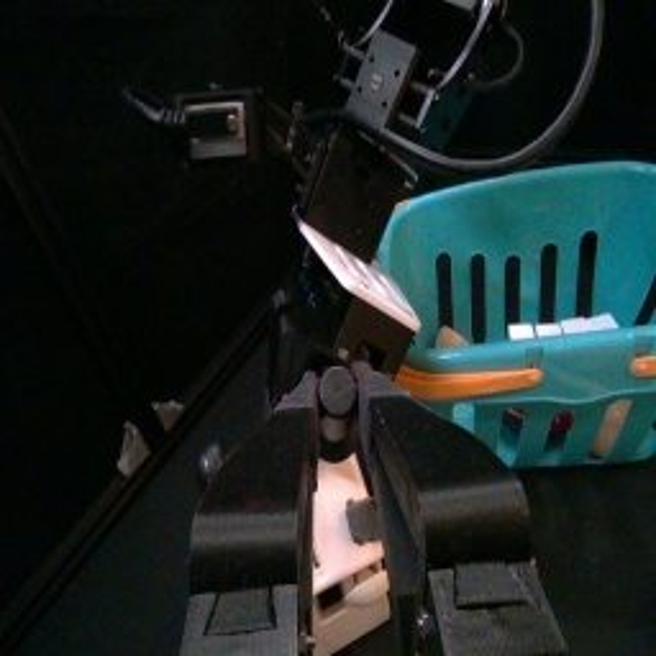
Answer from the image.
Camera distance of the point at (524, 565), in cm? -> 7.1 cm
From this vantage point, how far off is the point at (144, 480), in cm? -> 37.2 cm
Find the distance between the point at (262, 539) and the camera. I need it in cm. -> 7.0 cm
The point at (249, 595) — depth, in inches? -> 2.7 in
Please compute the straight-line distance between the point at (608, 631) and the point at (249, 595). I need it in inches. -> 11.1 in
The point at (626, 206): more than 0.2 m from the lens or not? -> yep
